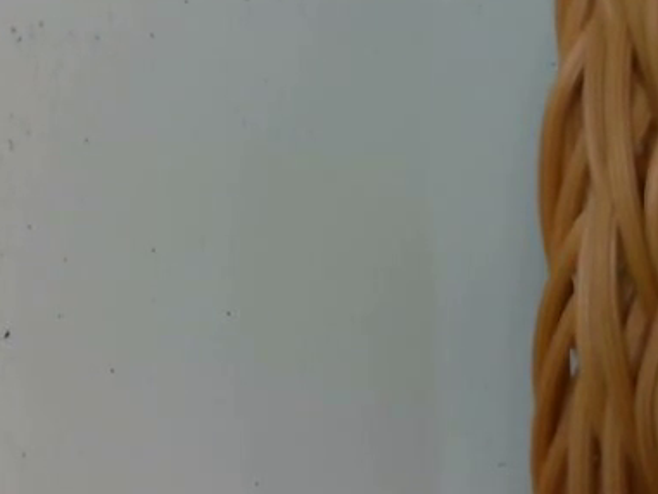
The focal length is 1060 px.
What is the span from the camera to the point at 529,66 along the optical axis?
0.264 meters

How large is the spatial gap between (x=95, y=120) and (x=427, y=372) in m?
0.096

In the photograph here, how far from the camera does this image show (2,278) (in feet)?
0.643

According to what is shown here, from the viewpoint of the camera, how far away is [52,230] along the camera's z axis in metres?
0.201

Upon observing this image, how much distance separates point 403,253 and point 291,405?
0.147 feet

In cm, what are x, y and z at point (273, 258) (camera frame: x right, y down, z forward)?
(-1.2, 0.2, 22.6)

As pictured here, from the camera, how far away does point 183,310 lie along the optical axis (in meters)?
0.215

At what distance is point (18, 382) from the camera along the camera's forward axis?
19.7cm

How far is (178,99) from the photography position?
0.215 m

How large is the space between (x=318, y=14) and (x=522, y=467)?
0.121 meters

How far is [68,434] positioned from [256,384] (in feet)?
0.136

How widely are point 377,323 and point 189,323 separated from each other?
0.047 metres

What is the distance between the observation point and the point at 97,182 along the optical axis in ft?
0.676

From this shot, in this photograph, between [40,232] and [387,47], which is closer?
[40,232]

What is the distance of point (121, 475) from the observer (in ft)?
0.679

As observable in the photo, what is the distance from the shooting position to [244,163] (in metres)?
0.223

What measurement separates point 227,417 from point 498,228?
0.085m

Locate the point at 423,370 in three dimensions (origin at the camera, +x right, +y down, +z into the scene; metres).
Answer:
(0.022, 0.029, 0.247)

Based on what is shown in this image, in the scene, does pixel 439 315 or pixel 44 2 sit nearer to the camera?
pixel 44 2

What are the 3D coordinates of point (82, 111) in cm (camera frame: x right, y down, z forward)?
(-4.7, -2.6, 20.5)
